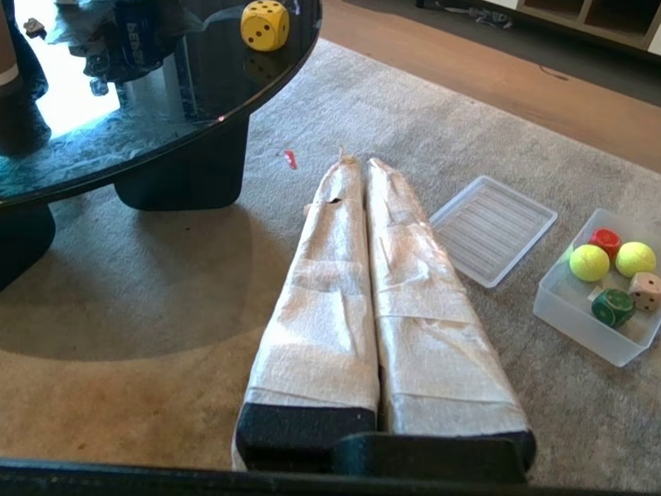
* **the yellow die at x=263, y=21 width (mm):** 63
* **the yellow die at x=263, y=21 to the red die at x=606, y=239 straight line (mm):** 757
